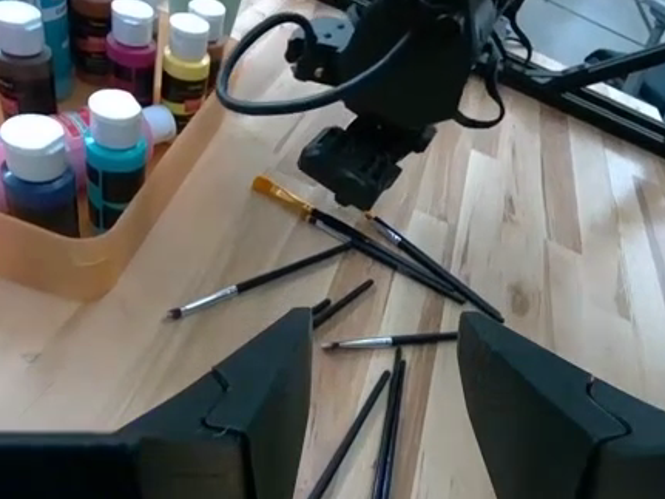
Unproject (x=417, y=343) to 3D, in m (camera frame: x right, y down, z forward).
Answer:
(0.061, 0.067, 0.356)

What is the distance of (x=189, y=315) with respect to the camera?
316 millimetres

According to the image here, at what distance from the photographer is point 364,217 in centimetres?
42.8

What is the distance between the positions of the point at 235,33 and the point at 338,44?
0.293m

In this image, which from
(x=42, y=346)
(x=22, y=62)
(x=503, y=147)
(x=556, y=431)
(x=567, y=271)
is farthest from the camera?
(x=503, y=147)

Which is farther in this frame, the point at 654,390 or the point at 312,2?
the point at 312,2

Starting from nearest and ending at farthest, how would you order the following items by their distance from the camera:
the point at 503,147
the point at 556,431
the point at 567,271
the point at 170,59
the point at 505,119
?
the point at 556,431 < the point at 170,59 < the point at 567,271 < the point at 503,147 < the point at 505,119

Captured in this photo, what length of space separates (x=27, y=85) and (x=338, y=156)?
0.205 metres

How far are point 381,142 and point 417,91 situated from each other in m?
0.072

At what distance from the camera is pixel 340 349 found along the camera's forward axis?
13.14 inches

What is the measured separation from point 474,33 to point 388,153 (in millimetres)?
109

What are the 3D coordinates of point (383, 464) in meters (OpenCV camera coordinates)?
(0.029, 0.124, 0.287)

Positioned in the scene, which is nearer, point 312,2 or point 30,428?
point 30,428

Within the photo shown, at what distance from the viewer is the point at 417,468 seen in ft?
0.966

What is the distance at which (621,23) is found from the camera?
3717 mm

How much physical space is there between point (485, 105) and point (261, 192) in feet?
1.229

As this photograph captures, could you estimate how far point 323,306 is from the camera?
350 millimetres

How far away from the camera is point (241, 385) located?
0.233 ft

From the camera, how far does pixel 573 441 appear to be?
0.202 feet

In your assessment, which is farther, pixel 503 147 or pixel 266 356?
pixel 503 147

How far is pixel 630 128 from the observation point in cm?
70.4

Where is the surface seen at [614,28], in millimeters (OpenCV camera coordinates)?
(2131, -1667, 3714)

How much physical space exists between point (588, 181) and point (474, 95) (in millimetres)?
183
